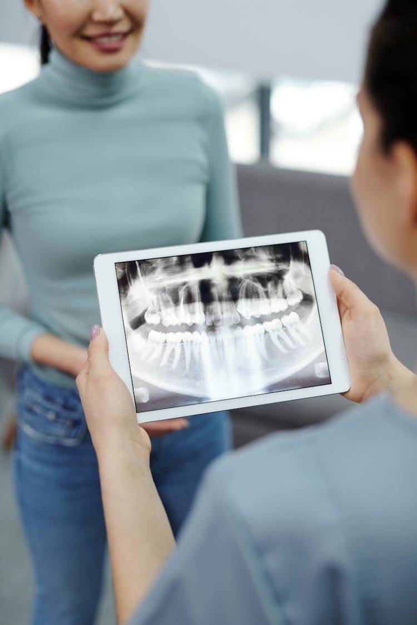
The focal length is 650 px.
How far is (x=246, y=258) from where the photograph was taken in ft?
2.90

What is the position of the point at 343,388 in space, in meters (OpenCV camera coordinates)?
(0.18, 0.10, 0.85)

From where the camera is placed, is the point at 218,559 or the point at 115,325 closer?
the point at 218,559

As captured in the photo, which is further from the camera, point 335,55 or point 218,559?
point 335,55

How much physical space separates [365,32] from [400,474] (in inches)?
13.6

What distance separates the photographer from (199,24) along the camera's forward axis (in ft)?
5.99

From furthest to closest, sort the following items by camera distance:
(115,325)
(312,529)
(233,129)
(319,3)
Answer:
(233,129) → (319,3) → (115,325) → (312,529)

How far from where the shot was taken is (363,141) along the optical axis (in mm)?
520

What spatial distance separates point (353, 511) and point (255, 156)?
9.46 feet

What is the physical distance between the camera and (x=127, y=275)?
853mm

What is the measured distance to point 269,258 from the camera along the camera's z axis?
0.88 meters

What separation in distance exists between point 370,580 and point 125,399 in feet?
1.34

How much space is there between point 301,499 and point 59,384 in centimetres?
65

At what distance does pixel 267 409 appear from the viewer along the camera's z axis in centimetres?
170

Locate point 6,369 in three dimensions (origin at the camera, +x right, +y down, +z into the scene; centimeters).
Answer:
(-61, 17, 198)

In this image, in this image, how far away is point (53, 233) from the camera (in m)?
0.94

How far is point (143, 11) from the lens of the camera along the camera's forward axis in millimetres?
951

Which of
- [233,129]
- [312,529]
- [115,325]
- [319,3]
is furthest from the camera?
[233,129]

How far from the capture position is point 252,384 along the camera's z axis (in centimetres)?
85

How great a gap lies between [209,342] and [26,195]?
1.14 feet

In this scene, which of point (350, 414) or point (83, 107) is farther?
point (83, 107)

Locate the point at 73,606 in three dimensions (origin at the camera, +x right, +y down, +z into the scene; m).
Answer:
(-0.22, 0.48, 1.06)

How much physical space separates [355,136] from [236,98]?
68cm
